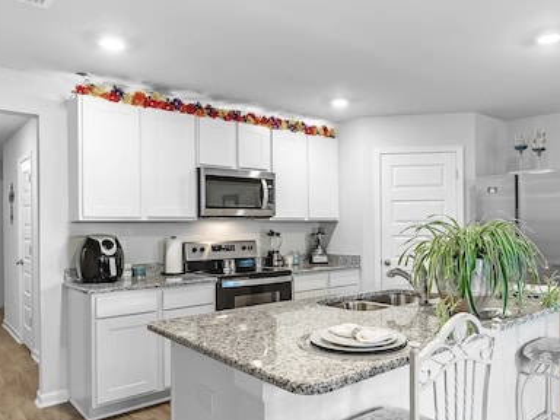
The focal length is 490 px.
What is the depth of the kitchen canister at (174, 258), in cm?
410.2
